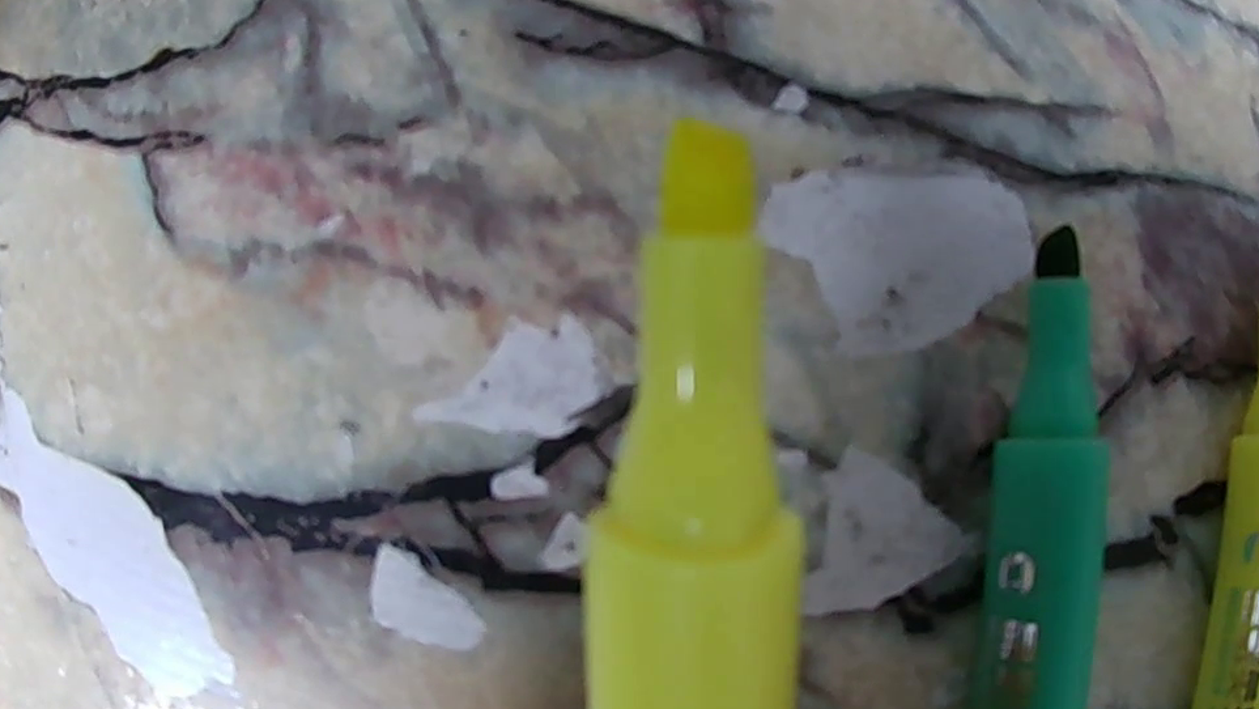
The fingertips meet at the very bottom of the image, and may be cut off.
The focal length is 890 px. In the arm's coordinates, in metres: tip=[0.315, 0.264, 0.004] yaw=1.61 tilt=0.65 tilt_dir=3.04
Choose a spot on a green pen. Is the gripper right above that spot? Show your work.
Green pen: pixel (1025, 704)
Spot straight below the gripper: (716, 690)
Error right in the image ≈ 0.037 m
Error up in the image ≈ -0.004 m
Image right, in the arm's axes = (cos(yaw), sin(yaw)) = (cos(1.61), sin(1.61)) = (-0.039, 0.999)
Image up, in the arm's axes = (-sin(yaw), cos(yaw)) = (-0.999, -0.039)
Move = error right × image right + error up × image up = 0.037 × (-0.039, 0.999) + (-0.004) × (-0.999, -0.039) = (0.003, 0.037) m
Goal = tip + move = (0.315, 0.264) + (0.003, 0.037) = (0.318, 0.301) m
Length of the move = √(0.003² + 0.037²) = 0.037 m
Lined up (within 0.02 m)? 0.037 ≥ 0.02, so no
